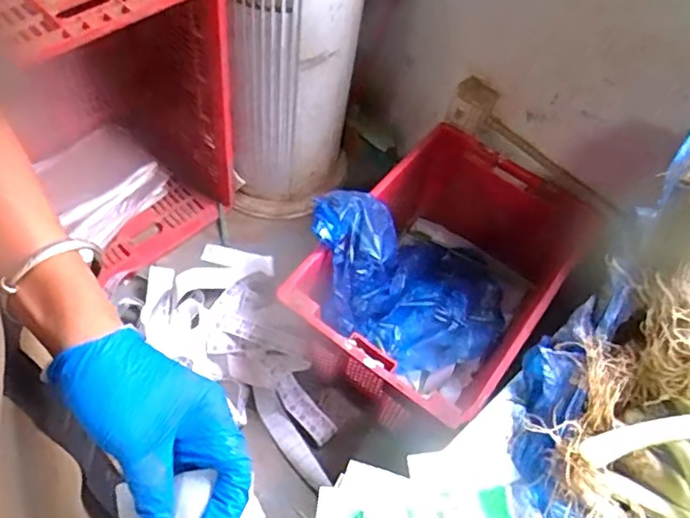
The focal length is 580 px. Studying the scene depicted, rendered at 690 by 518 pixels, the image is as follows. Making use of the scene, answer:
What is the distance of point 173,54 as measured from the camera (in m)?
1.257

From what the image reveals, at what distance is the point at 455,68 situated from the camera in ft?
4.928

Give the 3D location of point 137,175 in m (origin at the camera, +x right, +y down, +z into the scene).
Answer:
(-0.541, -0.217, 1.493)

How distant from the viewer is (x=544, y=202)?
4.264 ft

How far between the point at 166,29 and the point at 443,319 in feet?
2.865

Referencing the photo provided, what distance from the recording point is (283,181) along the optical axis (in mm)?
1467

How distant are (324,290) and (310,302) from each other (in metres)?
0.070

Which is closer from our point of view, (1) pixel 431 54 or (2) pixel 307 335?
(2) pixel 307 335

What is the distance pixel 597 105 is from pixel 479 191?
1.036 ft

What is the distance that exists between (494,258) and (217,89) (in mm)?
779

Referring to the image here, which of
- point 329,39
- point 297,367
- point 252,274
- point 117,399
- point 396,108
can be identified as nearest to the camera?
point 117,399

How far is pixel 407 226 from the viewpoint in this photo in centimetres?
155.1

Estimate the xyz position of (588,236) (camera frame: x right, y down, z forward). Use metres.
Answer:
(0.530, -0.049, 1.279)

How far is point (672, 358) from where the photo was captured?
16.87 inches

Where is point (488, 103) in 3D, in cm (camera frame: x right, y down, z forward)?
(31.5, -34.3, 128.9)

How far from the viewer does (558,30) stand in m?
1.139

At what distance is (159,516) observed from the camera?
29.9 centimetres

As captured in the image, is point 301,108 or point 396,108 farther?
point 396,108

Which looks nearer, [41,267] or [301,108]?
[41,267]

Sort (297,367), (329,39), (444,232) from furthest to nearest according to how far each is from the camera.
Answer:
(444,232), (297,367), (329,39)

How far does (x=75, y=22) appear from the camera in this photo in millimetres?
923

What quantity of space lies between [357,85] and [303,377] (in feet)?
3.117

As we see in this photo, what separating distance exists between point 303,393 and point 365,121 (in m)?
0.756
